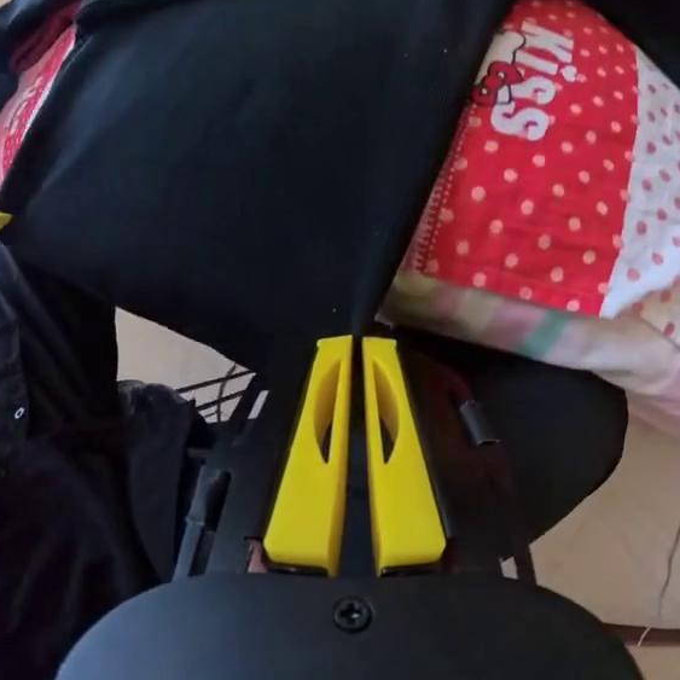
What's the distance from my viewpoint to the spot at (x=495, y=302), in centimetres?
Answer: Roughly 21.6cm.
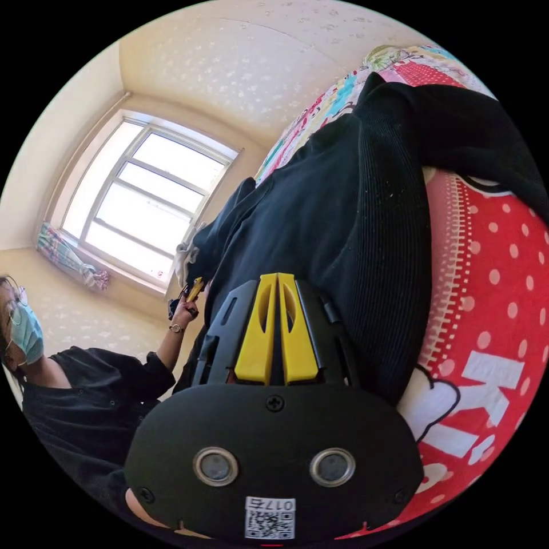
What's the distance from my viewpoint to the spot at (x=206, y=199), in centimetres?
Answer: Roughly 174.3cm.
